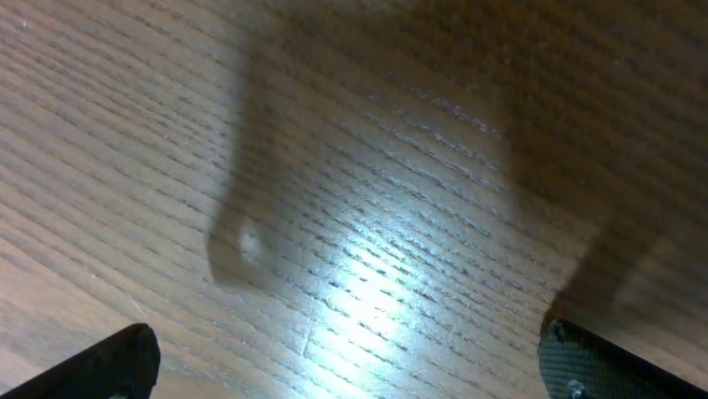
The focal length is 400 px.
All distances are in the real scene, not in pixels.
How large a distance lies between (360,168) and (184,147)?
43 millimetres

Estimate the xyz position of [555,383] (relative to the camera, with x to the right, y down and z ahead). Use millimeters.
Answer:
(44, 40, 88)

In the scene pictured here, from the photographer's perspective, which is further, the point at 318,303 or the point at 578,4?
the point at 318,303

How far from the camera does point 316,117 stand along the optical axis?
8.7cm

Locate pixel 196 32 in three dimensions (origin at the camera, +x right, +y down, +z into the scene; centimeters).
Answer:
(-3.3, -3.5, 8.4)

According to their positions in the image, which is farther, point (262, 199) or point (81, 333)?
point (81, 333)

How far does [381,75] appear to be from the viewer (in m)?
0.08

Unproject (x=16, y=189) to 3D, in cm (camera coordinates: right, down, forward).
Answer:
(-9.6, -0.3, 11.3)

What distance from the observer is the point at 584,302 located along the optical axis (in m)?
0.09

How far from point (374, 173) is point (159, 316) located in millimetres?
84

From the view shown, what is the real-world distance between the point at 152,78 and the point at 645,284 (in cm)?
11.9

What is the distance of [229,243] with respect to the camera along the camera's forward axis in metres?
0.11

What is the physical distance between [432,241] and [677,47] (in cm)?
5.7

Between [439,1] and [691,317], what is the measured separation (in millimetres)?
87

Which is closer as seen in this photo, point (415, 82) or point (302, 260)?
point (415, 82)

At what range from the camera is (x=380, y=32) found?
0.08 metres

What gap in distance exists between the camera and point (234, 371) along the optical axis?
0.415 feet

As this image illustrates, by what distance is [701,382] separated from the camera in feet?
0.31

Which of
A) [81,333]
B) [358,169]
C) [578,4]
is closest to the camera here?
[578,4]

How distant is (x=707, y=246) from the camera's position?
3.23 inches

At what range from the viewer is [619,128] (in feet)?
0.25

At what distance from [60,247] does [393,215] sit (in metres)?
0.10

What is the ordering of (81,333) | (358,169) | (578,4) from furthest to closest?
1. (81,333)
2. (358,169)
3. (578,4)
